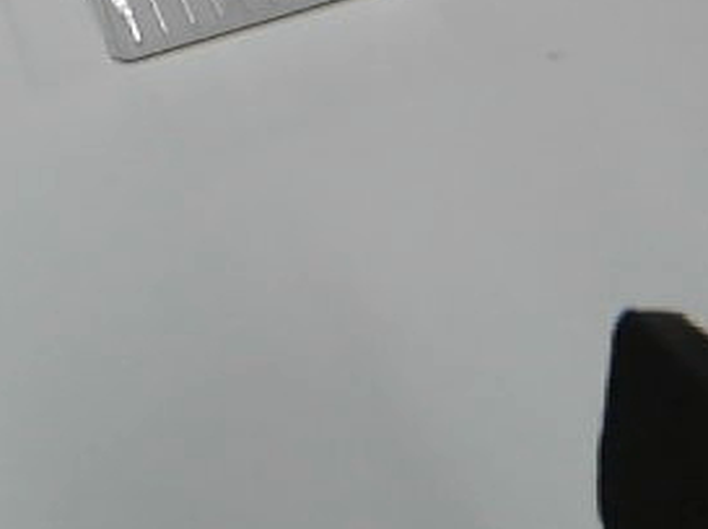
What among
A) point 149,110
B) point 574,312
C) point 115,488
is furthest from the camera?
point 149,110

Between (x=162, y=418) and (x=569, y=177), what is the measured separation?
16.0cm

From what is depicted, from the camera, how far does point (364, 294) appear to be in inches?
16.35

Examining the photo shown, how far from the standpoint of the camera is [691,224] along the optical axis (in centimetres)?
43.4

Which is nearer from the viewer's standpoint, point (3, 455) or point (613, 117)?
point (3, 455)

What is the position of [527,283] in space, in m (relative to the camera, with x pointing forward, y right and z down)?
(0.420, 0.055, 0.006)

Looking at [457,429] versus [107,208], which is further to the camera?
[107,208]

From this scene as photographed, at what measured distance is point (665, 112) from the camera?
459 millimetres

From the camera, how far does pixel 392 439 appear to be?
0.390m

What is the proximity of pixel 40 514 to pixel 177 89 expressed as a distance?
0.160 metres

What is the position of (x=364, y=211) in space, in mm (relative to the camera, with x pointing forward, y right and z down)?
(433, 4, -18)

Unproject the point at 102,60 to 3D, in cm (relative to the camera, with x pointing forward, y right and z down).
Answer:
(46.5, -9.3, -7.5)

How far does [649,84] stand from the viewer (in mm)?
467

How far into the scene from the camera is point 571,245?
0.428 m

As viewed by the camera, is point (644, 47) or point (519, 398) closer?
point (519, 398)

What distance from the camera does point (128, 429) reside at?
388mm

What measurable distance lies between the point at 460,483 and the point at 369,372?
0.139ft

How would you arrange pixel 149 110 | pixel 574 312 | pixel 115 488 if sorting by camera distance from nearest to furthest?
1. pixel 115 488
2. pixel 574 312
3. pixel 149 110

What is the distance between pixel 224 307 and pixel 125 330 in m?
0.032

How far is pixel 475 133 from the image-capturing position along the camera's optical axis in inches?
17.80

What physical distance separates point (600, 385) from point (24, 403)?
0.173 metres

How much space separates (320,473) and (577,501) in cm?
7.3

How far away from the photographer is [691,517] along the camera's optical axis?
107 millimetres
